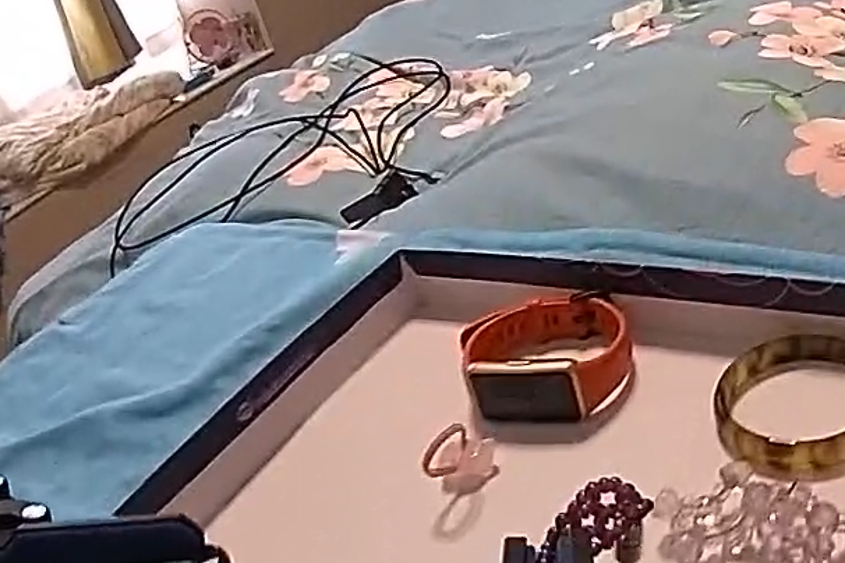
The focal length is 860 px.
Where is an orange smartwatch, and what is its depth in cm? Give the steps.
Pixel: (513, 371)
Edges: (463, 370), (632, 353)
Size in the image = sqrt((632 - 463)^2 + (370 - 353)^2) = 170 px
Actual size ≈ 6.3 cm
Depth = focal length * actual size / size in the image = 860 * 6.3 / 170 = 31.9 cm
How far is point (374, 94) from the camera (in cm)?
108.3
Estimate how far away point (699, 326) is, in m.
0.33
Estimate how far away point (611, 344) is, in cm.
34.6
